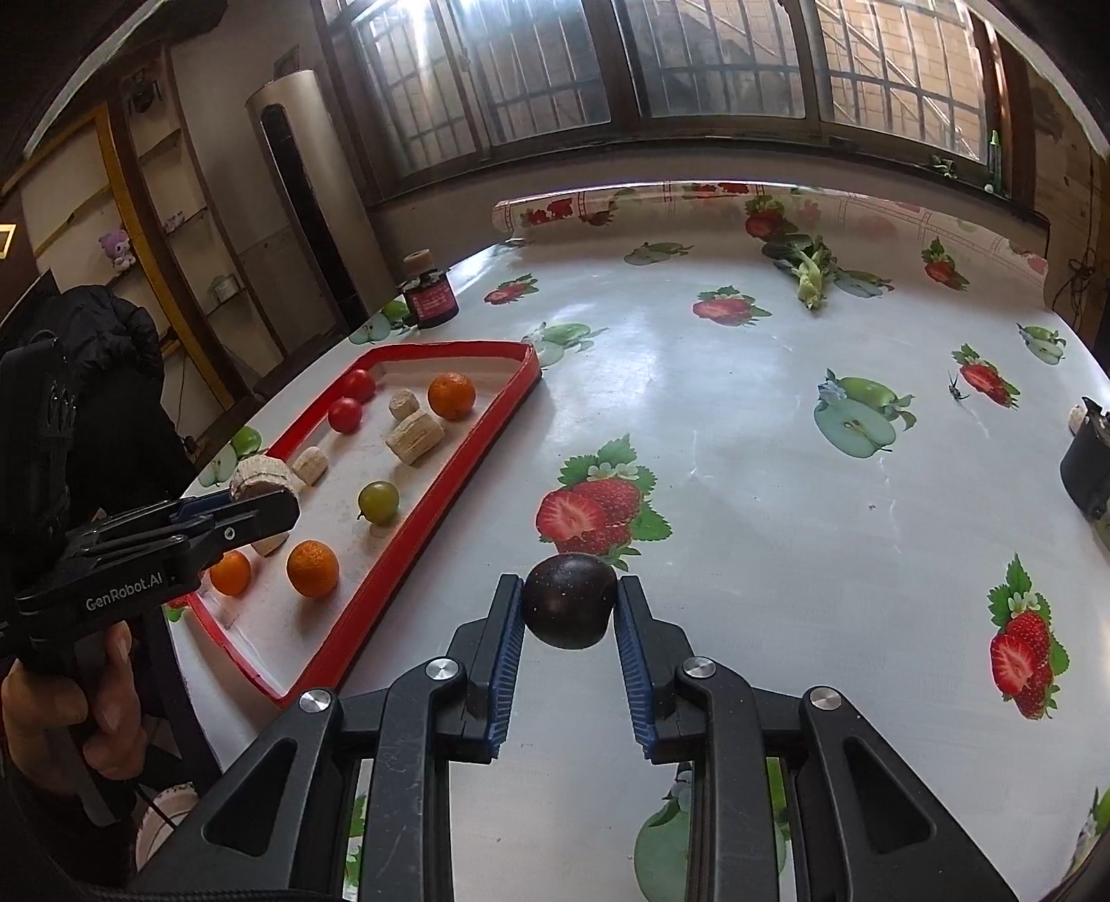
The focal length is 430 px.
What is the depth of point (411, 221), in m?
1.700
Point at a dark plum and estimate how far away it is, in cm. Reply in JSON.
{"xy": [569, 600], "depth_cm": 10.8}
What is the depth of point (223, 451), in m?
0.371
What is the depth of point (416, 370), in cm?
39.1
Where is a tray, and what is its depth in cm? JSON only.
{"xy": [416, 547], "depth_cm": 22.8}
